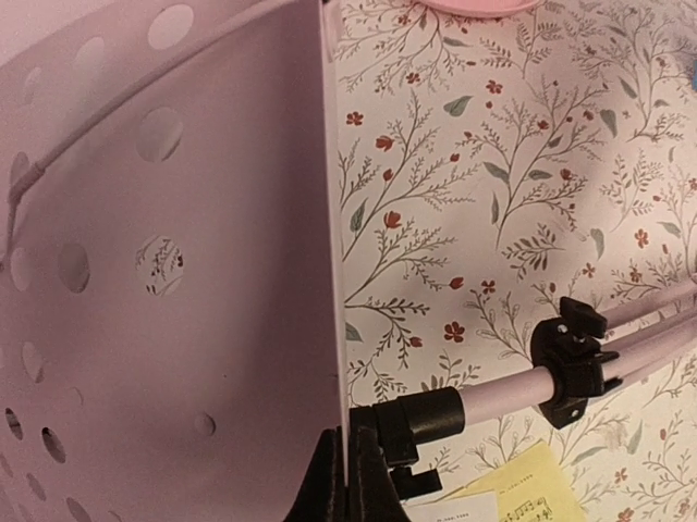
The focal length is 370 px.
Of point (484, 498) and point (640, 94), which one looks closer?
point (484, 498)

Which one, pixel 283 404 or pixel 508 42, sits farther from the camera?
pixel 508 42

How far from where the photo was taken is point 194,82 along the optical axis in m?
0.11

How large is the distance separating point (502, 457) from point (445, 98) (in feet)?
1.06

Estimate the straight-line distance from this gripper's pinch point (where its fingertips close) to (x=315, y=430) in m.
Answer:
0.01

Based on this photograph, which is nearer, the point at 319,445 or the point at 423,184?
the point at 319,445

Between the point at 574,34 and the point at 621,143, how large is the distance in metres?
0.15

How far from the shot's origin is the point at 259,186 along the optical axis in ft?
0.36

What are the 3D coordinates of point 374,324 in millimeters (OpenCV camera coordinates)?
(23, 55, 293)

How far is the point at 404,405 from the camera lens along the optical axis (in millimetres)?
152

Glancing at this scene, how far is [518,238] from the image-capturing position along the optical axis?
0.936ft

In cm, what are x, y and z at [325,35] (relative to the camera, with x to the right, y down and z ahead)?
(-0.6, -7.0, 10.4)

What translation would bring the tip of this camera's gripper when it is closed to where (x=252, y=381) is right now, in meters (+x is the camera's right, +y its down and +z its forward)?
(-0.029, -0.013, 0.014)

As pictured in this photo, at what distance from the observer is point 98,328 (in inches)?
4.59

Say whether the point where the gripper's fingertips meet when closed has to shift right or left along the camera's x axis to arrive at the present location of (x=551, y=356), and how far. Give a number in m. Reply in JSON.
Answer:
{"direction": "right", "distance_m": 0.106}

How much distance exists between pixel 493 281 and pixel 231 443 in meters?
0.24

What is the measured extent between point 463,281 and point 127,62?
0.27m

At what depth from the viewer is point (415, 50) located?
1.124ft

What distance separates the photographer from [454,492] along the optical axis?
250 mm

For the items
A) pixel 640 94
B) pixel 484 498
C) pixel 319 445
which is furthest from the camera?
pixel 640 94

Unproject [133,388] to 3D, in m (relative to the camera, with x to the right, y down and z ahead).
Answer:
(-0.078, 0.049, 0.115)

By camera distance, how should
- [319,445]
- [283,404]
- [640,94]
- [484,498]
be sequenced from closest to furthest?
[319,445]
[283,404]
[484,498]
[640,94]

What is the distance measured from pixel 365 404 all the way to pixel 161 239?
0.727 ft

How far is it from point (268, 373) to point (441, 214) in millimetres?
231

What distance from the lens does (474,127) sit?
1.026ft

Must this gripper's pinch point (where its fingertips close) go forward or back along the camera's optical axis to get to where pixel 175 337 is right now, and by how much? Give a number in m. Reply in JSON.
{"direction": "forward", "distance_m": 0.018}

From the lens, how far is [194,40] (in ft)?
0.38
